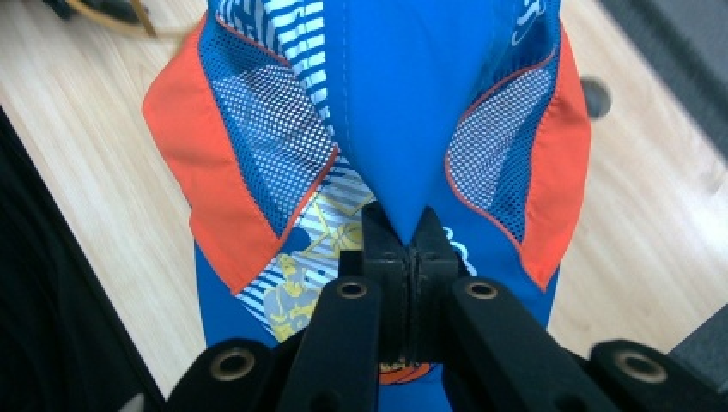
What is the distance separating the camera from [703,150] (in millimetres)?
403

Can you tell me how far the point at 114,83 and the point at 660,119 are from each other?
573 mm

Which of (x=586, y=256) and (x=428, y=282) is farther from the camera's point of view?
(x=586, y=256)

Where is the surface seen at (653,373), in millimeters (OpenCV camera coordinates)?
(42, 24, 54)

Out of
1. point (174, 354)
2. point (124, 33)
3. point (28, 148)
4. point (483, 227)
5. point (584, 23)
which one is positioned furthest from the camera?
point (584, 23)

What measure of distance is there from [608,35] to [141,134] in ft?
1.675

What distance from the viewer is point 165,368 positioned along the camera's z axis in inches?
12.64

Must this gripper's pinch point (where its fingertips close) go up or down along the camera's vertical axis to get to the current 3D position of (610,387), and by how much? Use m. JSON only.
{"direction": "down", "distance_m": 0.020}

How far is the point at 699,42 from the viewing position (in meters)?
1.119

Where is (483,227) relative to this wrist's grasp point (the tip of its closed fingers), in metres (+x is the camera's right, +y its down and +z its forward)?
(0.040, 0.002, 0.040)

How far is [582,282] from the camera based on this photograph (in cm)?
36.5

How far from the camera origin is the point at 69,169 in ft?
1.136

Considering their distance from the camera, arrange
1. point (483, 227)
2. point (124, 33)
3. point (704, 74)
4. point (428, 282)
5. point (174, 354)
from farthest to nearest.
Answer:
point (704, 74) → point (124, 33) → point (174, 354) → point (483, 227) → point (428, 282)

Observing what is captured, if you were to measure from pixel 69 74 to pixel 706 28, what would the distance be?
1.589 m

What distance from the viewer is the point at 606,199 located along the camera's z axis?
0.383m

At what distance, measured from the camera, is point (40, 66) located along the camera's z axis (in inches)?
14.25

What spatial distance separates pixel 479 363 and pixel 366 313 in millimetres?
20

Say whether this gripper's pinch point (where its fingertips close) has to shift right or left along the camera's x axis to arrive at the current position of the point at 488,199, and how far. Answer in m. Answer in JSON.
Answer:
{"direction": "right", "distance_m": 0.043}

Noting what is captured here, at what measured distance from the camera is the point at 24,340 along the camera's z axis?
0.337m

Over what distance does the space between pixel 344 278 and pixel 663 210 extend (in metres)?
0.443

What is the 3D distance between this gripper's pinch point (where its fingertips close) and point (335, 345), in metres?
0.059

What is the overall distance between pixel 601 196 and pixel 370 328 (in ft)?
1.331

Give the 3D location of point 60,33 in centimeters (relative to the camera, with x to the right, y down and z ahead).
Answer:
(-30.2, -17.2, 37.0)

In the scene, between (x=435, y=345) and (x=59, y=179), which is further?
(x=59, y=179)

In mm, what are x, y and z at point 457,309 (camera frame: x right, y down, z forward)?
(17, 19, 68)

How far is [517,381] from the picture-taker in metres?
0.050
